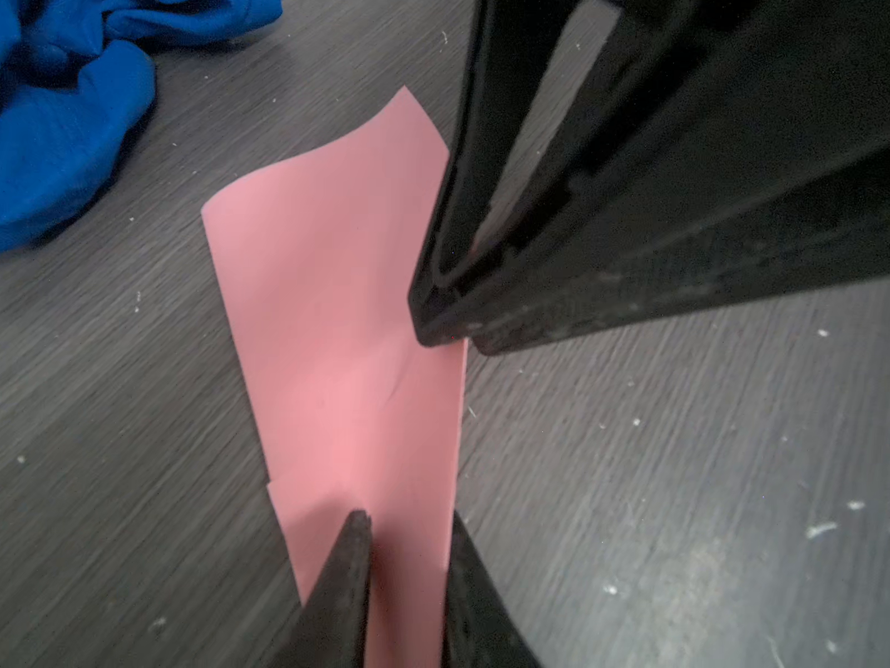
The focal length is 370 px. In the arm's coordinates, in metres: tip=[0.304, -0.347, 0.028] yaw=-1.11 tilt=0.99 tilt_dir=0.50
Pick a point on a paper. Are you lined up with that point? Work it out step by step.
Paper: at (343, 289)
Going straight down, the gripper lands at: (396, 537)
Offset right in the image ~ -0.019 m
Offset up in the image ~ 0.078 m
Image right, in the arm's axes = (cos(yaw), sin(yaw)) = (cos(-1.11), sin(-1.11)) = (0.445, -0.896)
Image up, in the arm's axes = (-sin(yaw), cos(yaw)) = (0.896, 0.445)
Move = offset right * image right + offset up * image up = -0.019 * (0.445, -0.896) + 0.078 * (0.896, 0.445) = (0.061, 0.052) m
Goal = tip + move = (0.304, -0.347) + (0.061, 0.052) = (0.365, -0.295) m
Length of the move = sqrt(0.061**2 + 0.052**2) = 0.080 m
Lined up (within 0.02 m)? 0.080 >= 0.02, so no
